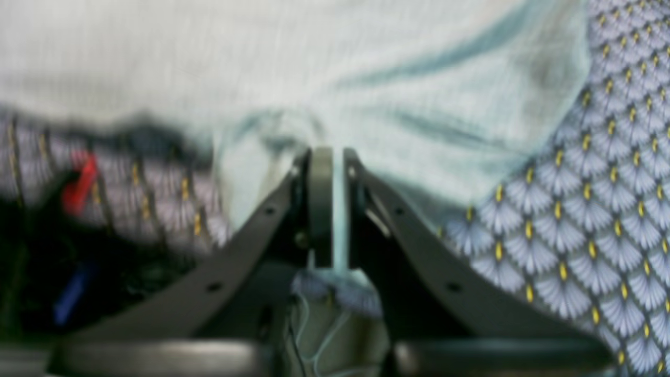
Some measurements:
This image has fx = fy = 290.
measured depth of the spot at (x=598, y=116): 221 millimeters
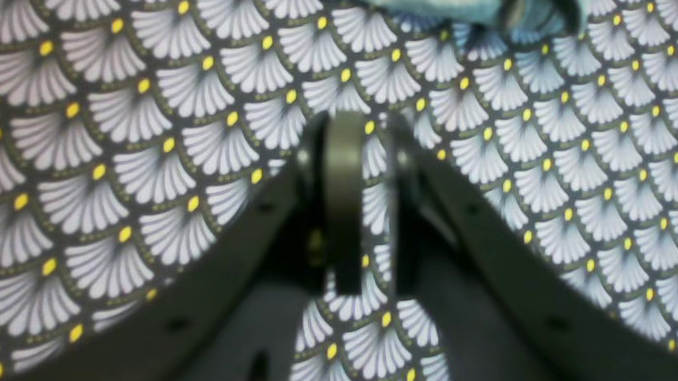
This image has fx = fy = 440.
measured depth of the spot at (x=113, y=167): 184 millimeters
